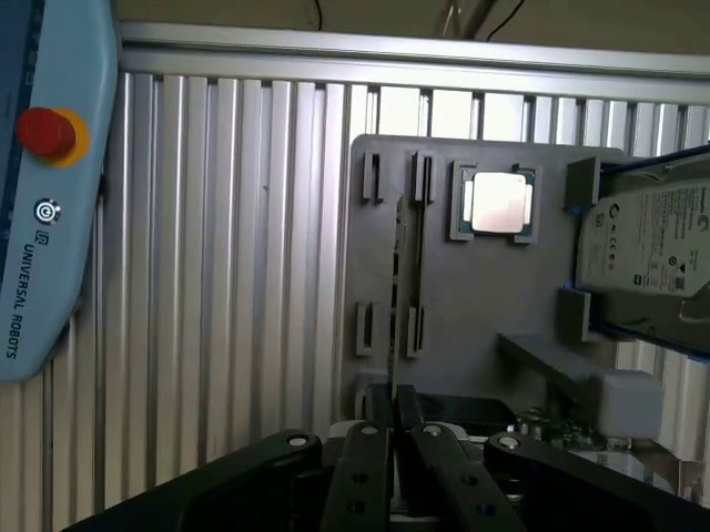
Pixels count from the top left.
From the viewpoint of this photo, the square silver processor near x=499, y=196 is 31.1 cm away.
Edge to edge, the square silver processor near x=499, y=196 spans 4.9 cm.
